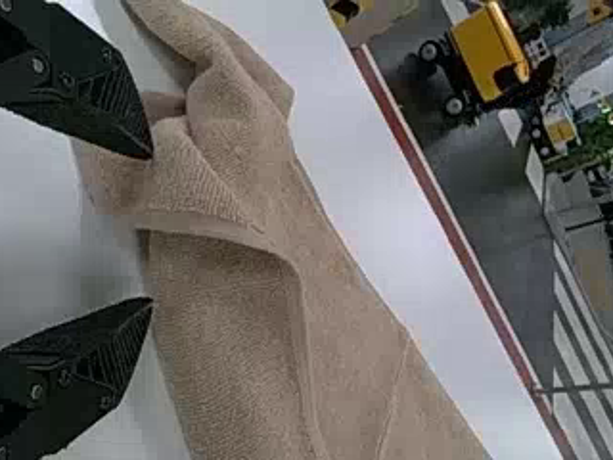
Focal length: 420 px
Does pixel (604, 439) lie farther from the camera than the table @ (357, 154)?
(A) Yes (B) No
A
Estimate how far the table @ (357, 154) lies from pixel (58, 290) in the physical scene.
(A) 0.208 m (B) 0.131 m (C) 0.328 m
C
Which is farther from the spot the photo was taken from, pixel (476, 386) or pixel (2, 236)?
(A) pixel (476, 386) (B) pixel (2, 236)
A
What's farther from the viewpoint: pixel (506, 322) or pixel (58, 290)?
(A) pixel (506, 322) (B) pixel (58, 290)
A
Depth to pixel (497, 20), please.
(A) 3.399 m (B) 2.262 m
A
Distance between pixel (497, 20) and pixel (604, 439) please
(A) 16.512 m (B) 4.138 m (C) 8.266 m
B
What is the true 3D distance from pixel (506, 322) to pixel (476, 386)?
(A) 3.024 m (B) 1.933 m
A
Taking 0.5 m as the threshold, is pixel (94, 200) beyond it from the camera?
(A) No (B) Yes
A
